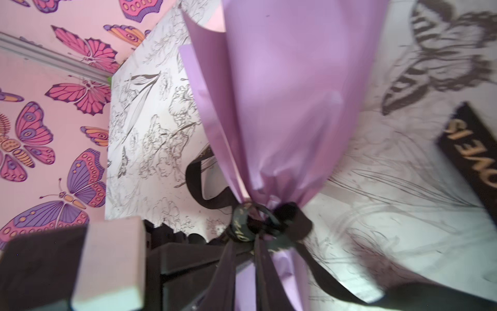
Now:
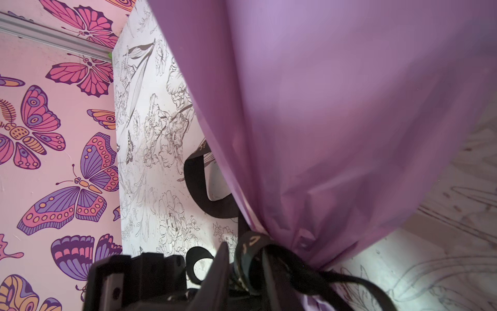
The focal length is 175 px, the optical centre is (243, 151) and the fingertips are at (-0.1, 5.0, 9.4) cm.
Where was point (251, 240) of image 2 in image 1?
[245, 206]
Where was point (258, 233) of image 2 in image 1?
[246, 202]
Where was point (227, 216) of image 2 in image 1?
[219, 208]
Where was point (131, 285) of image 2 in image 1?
[155, 243]
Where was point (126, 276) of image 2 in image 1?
[149, 236]
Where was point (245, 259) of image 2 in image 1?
[241, 217]
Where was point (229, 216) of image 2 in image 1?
[221, 208]
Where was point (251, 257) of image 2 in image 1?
[246, 214]
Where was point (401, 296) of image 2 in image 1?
[333, 240]
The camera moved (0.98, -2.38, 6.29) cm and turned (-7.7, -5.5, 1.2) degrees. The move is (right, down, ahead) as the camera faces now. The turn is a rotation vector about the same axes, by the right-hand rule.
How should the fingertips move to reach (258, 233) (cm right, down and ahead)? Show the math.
In image 1: (246, 202)
Lens distortion: small
Without the rotation = (246, 202) rotated by (7.7, 5.5, -1.2) degrees = (263, 177)
Disparity in y = 177 - 233 = -56 px
Pixels from centre = 177 - 151 = 26 px
Depth = (focal length * move down - pixels from centre * move ahead) / disparity = (175 * (-2.38) - 26 * 6.29) / (-56) = (-416.5 - 163.54) / (-56) = -580.04 / (-56) = 10.4 cm
Right of the camera ≈ 0.8 cm
Down from the camera ≈ 4.5 cm
From the fingertips = (right, down, depth) - fingertips = (0.8, 4.5, 10.4) - (-0.1, 5.0, 9.4) = (0.9, -0.5, 1.0) cm
Would the fingertips close on that exact spot? maybe
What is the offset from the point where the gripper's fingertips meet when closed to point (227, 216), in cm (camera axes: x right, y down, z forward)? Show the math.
In image 1: (219, 208)
Lens distortion: small
Without the rotation = (219, 208) rotated by (7.7, 5.5, -1.2) degrees = (237, 183)
Disparity in y = 183 - 216 = -33 px
Pixels from centre = 183 - 151 = 32 px
Depth = (focal length * move down - pixels from centre * move ahead) / disparity = (175 * (-2.38) - 32 * 6.29) / (-33) = (-416.5 - 201.28) / (-33) = -617.78 / (-33) = 18.7 cm
Right of the camera ≈ -1.8 cm
Down from the camera ≈ 6.5 cm
From the fingertips = (right, down, depth) - fingertips = (-1.8, 6.5, 18.7) - (-0.1, 5.0, 9.4) = (-1.7, 1.5, 9.3) cm
Would the fingertips close on that exact spot? no
